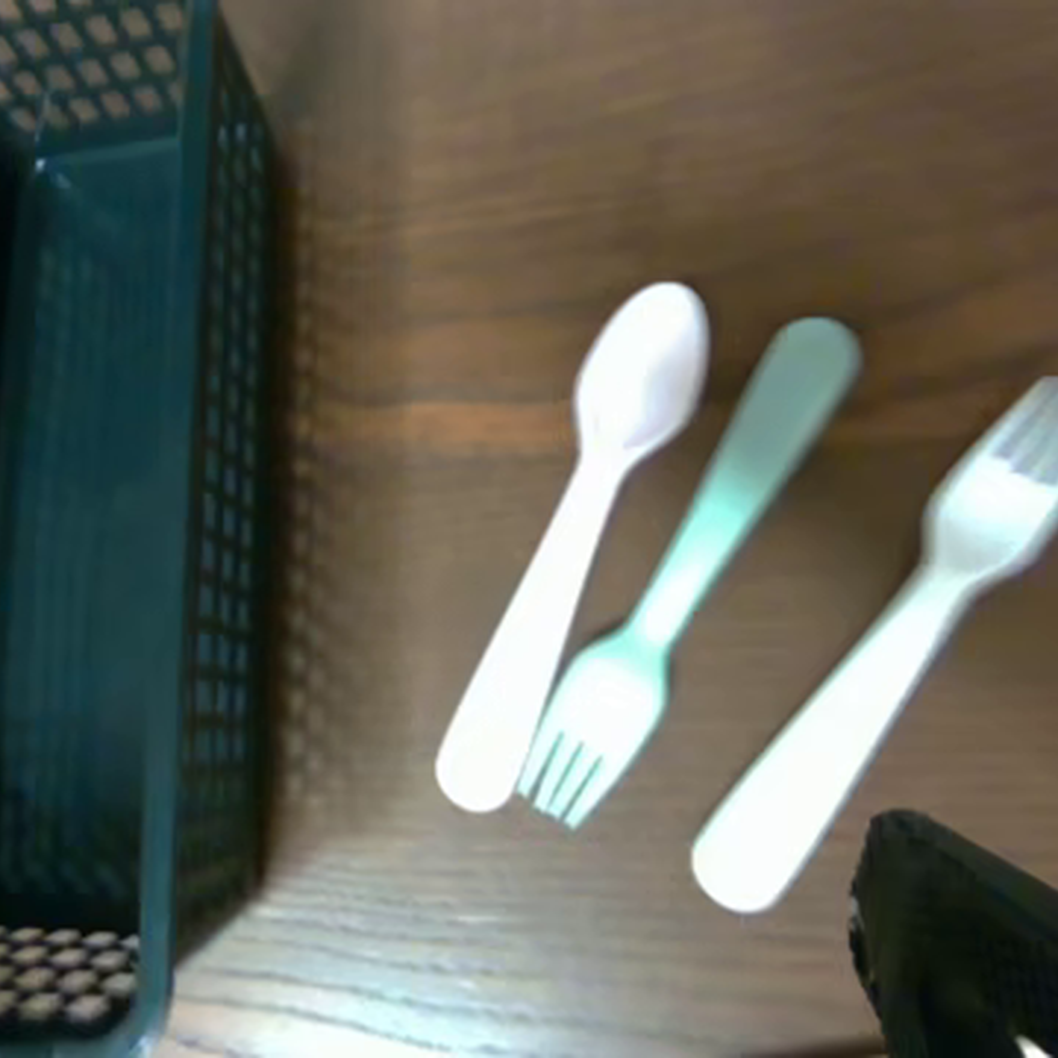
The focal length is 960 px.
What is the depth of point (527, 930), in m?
0.262
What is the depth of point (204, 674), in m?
0.231
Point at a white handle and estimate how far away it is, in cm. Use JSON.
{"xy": [759, 836], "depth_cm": 25.2}
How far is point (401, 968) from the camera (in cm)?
26.8
